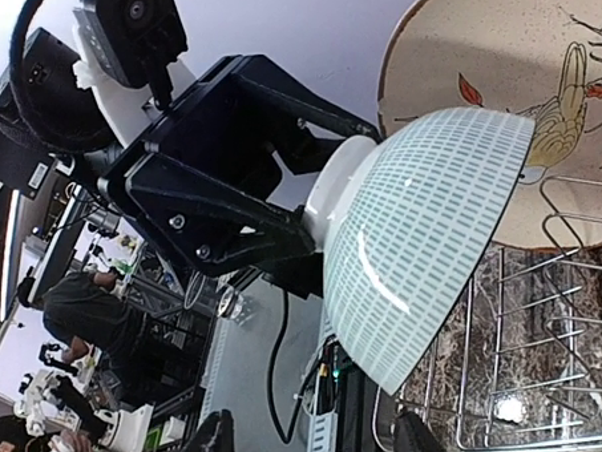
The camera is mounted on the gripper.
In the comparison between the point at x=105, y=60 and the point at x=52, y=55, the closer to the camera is the point at x=105, y=60.
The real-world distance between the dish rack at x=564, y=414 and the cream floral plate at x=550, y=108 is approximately 195 millimeters.
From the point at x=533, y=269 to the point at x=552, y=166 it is 110 millimeters.
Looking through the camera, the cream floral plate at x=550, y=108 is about 225 millimeters away.
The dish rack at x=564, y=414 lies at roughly 248 millimeters from the camera.
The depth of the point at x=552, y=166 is 252 millimeters.
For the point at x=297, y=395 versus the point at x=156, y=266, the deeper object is the point at x=156, y=266.
